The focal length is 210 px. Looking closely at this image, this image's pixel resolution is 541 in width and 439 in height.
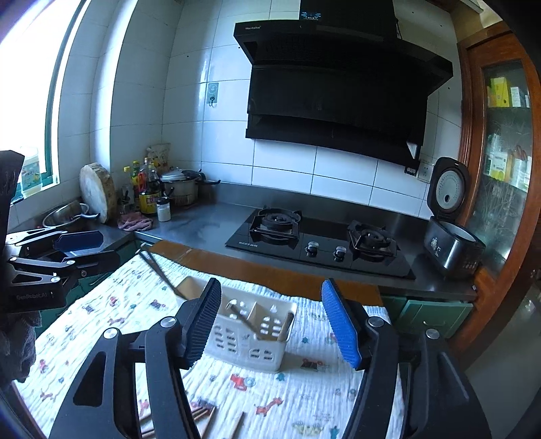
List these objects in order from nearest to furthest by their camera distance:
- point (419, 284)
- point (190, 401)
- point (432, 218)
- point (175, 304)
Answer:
point (190, 401) < point (175, 304) < point (419, 284) < point (432, 218)

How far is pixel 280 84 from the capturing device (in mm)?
806

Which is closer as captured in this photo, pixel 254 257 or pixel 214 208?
pixel 254 257

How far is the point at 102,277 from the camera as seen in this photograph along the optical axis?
0.61 metres

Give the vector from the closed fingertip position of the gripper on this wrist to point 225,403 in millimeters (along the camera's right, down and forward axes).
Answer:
(-73, 247, 118)

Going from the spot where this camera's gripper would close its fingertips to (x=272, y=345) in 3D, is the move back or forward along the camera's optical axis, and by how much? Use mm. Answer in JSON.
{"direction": "forward", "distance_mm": 150}

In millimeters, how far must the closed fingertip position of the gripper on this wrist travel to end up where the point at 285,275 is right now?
494

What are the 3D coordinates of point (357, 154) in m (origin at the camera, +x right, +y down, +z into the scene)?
(0.444, -0.384, 0.943)

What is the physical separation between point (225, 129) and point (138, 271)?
0.87 metres

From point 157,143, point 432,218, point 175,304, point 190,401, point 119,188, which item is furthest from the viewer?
point 157,143

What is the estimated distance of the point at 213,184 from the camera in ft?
3.56

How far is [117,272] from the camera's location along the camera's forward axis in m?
0.51

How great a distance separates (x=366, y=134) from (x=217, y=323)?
3.238 ft

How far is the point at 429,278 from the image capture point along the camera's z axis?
0.64m

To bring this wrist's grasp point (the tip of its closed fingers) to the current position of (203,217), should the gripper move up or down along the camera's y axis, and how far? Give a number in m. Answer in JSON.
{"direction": "up", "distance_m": 0.097}

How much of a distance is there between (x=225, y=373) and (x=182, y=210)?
0.91 metres

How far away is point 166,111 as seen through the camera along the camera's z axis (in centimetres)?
106.4

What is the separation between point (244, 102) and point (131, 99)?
2.125 ft

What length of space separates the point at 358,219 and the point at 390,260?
348 millimetres

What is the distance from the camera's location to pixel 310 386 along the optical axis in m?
0.29

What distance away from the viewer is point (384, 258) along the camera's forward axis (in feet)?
2.53

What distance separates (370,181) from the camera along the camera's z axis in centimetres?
97.8

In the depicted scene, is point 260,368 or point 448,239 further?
point 448,239

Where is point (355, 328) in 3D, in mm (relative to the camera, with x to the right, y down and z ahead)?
(37, 42, 78)

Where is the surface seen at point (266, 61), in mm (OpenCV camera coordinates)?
(-15, -800, 749)

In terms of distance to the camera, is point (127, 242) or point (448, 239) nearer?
point (448, 239)

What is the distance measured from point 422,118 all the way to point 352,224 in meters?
0.66
